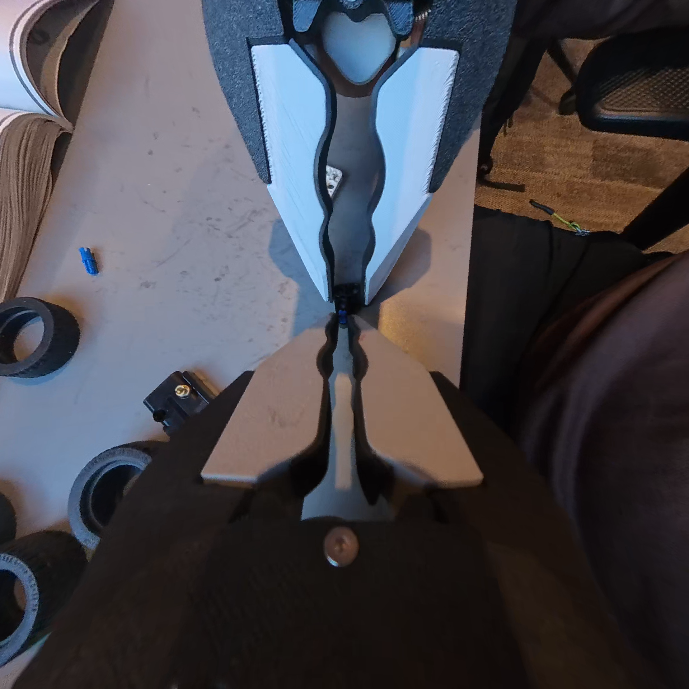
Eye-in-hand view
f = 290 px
I'd like to know the distance between pixel (188, 181) and pixel (311, 18). Measure in centimetres. Format: JSON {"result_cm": 13.1}
Could you estimate how far pixel (433, 216) is from the camera? Measure in centimetres. Format: JSON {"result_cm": 17.7}
What's the depth of pixel (188, 181) in this frame? Measure in centimetres. Format: JSON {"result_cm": 18.5}
Given 29 cm, is pixel (206, 364) nearer the camera than that? Format: JSON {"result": true}
Looking at this photo, what's the depth of pixel (329, 477)? Measure in centimetres. Format: JSON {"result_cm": 14.7}
What's the distance from my viewpoint to pixel (36, 238)? Measure in centimetres. Format: JSON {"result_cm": 17.7}
